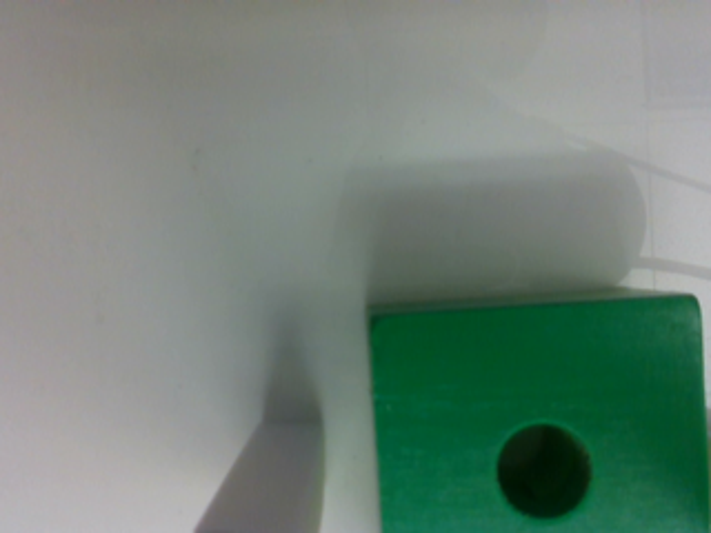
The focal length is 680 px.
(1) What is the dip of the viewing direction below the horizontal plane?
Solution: Approximately 89°.
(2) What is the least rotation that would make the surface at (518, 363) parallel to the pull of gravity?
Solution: Approximately 89°.
